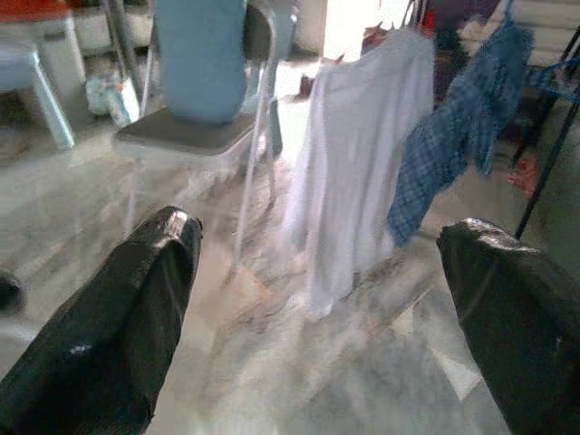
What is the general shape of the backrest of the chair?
Rectangular with rounded corners
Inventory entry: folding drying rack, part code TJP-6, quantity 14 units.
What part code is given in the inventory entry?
The part code given in the entry is TJP-6.
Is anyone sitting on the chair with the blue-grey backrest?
No, nobody is sitting on that chair.
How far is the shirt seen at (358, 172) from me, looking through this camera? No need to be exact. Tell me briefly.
82 cm or so.
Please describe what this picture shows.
The picture shows two dark gripper fingers in front of a glossy, marbled floor, with a metal-framed chair, a hanging white cloth and a hanging blue patterned cloth beyond them.
